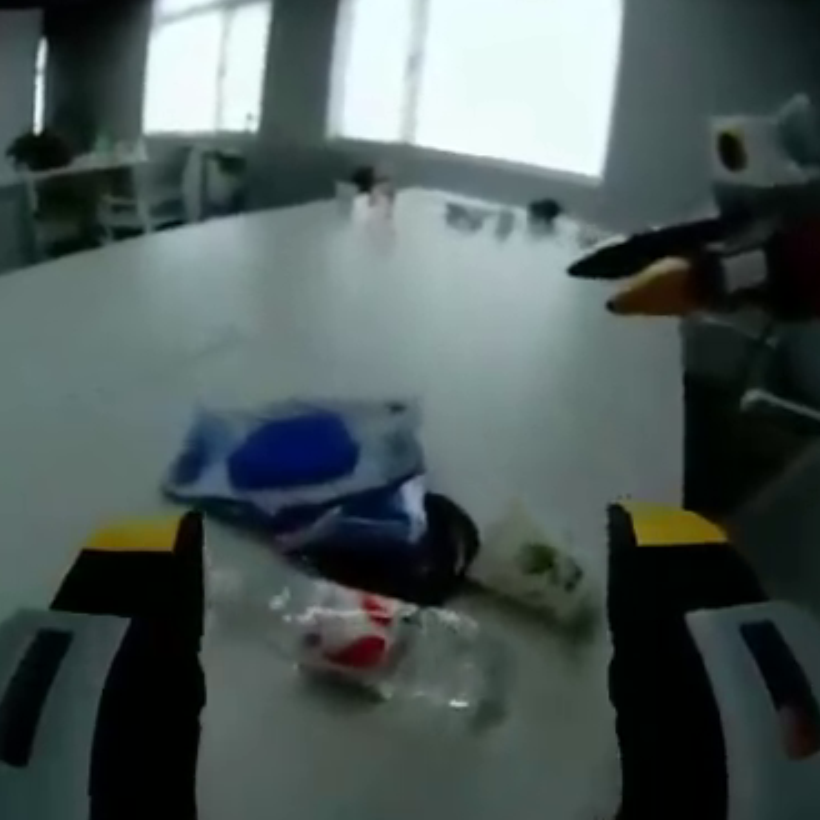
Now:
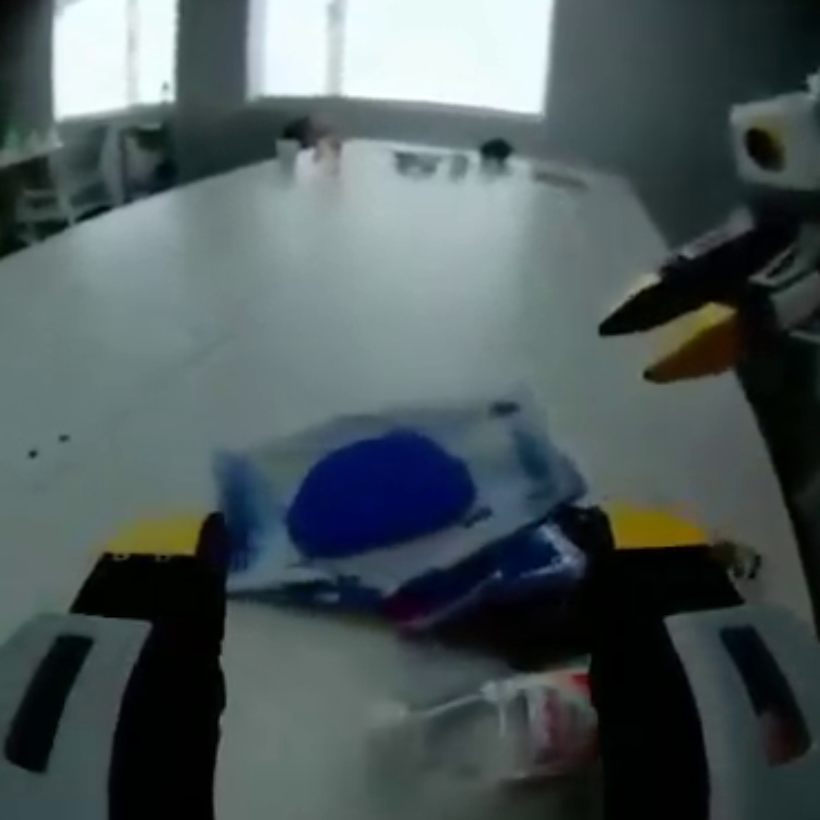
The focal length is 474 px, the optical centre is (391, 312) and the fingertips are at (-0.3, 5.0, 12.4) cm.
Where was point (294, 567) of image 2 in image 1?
[223, 491]
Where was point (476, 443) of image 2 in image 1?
[371, 429]
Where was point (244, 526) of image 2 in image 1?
[200, 458]
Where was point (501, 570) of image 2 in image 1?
[340, 508]
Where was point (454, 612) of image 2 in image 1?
[308, 532]
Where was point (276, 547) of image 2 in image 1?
[216, 477]
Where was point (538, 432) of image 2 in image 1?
[411, 427]
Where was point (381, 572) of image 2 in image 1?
[271, 500]
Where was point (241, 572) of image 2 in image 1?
[187, 487]
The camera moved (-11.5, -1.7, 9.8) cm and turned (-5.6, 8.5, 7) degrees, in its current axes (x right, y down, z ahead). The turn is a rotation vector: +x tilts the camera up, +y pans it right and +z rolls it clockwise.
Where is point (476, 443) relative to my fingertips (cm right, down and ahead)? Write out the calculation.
Same point in image 1: (371, 429)
Lens distortion: small
Corrected for the turn = (371, 429) rotated by (5.6, -8.5, -7) degrees = (312, 388)
Shift in x = 312 − 476 = -164 px
Pixels from centre = 312 − 391 = -79 px
Depth = (focal length × move right − pixels from centre × move ahead) ÷ shift = (474 × (-11.5) − (-79) × 9.8) ÷ (-164) = (-5451 − (-774.2)) ÷ (-164) = -4676.8 ÷ (-164) = 28.5 cm
Right of the camera ≈ 5.3 cm
Down from the camera ≈ 8.2 cm
Offset = (right, down, depth) − fingertips = (5.3, 8.2, 28.5) − (-0.3, 5.0, 12.4) = (5.6, 3.2, 16.1) cm
Between the fingers? no
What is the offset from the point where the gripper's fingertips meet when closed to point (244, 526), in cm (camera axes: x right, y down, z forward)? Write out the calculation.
Same point in image 1: (200, 458)
Lens distortion: too large to triangulate
Depth ≈ 25.9 cm
Right of the camera ≈ -9.0 cm
Down from the camera ≈ 13.1 cm
Offset = (right, down, depth) − fingertips = (-9.0, 13.1, 25.9) − (-0.3, 5.0, 12.4) = (-8.7, 8.1, 13.5) cm
Between the fingers? no
